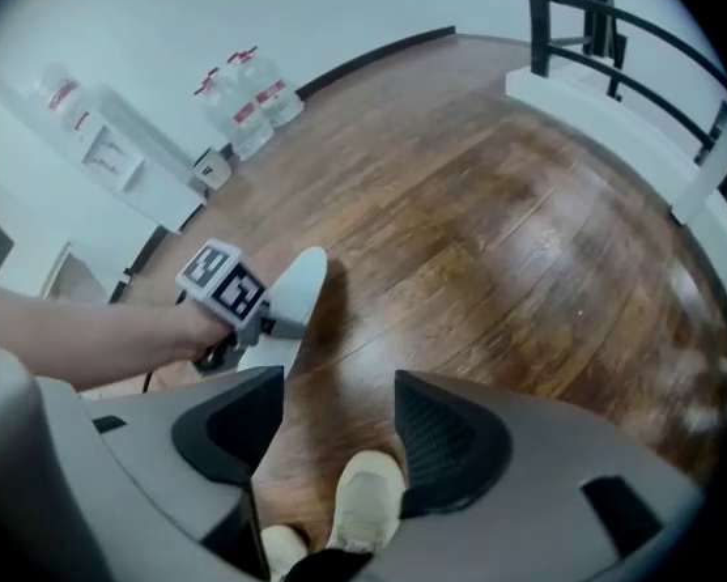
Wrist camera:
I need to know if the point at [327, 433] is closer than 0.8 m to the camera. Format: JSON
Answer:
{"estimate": true}
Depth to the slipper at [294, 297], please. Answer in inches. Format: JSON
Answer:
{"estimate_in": 14.1}
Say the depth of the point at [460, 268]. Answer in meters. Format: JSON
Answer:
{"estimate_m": 0.368}
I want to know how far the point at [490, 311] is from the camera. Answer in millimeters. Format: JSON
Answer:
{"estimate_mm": 326}
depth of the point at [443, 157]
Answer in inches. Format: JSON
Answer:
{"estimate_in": 18.5}
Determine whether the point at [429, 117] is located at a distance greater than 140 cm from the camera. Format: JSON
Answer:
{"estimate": false}
